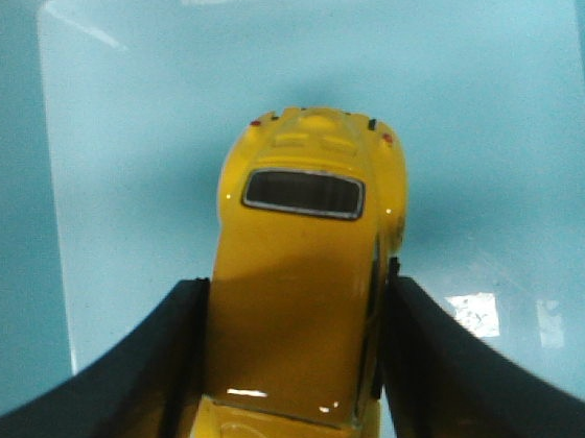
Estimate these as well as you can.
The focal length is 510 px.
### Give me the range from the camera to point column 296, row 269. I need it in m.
0.11

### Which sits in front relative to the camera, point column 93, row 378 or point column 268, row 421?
point column 93, row 378

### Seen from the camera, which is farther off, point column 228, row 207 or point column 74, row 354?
point column 74, row 354

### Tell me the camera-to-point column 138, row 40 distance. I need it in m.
0.22

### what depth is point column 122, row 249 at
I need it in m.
0.22

